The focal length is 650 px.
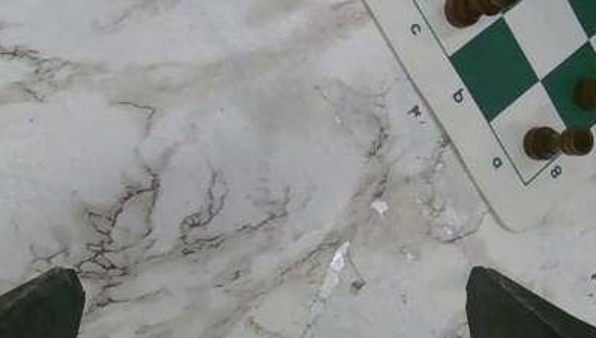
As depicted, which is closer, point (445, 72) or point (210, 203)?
point (210, 203)

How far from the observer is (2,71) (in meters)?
0.244

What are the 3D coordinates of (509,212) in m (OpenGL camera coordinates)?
(0.103, -0.021, -0.315)

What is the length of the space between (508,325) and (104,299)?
0.592ft

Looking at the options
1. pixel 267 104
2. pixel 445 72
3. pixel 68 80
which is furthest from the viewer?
pixel 445 72

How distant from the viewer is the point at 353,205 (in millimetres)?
290

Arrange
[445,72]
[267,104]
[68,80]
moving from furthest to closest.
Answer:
[445,72]
[267,104]
[68,80]

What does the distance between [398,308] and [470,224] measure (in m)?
0.054

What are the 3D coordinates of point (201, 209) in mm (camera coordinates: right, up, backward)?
(-39, -17, -268)

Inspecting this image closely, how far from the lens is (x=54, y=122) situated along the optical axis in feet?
0.820

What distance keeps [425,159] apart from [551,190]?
0.072 meters

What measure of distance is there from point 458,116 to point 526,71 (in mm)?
44

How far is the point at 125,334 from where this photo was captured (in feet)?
0.847

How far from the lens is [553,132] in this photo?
0.313 m

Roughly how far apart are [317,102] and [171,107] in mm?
63

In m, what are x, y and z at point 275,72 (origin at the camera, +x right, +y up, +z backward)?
(-0.009, 0.040, -0.278)

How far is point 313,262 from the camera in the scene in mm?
283

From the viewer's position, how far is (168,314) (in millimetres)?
263

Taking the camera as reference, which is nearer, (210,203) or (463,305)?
(210,203)

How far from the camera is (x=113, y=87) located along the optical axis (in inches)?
10.11

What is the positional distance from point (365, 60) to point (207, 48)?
7.1 centimetres

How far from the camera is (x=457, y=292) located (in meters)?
0.307
